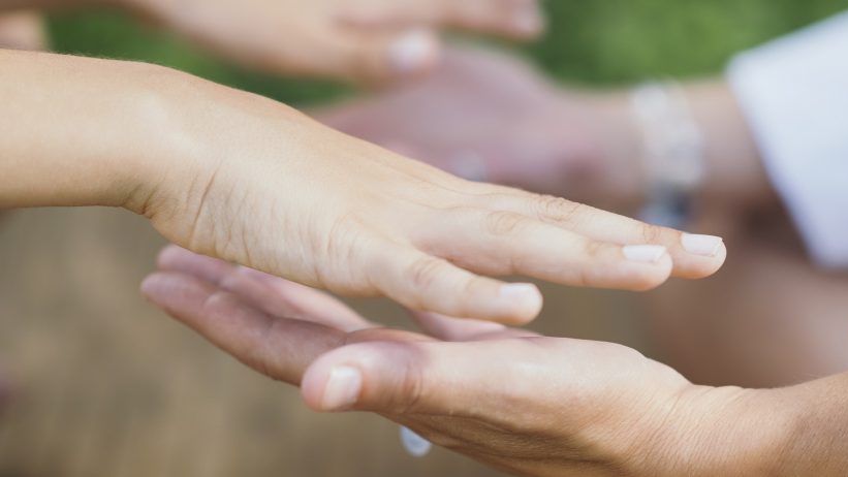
Quick check: width of the silver bracelet at column 667, row 152? Use a full sentence.

A gripper closing on the silver bracelet at column 667, row 152 needs an opening of about 0.023 m.

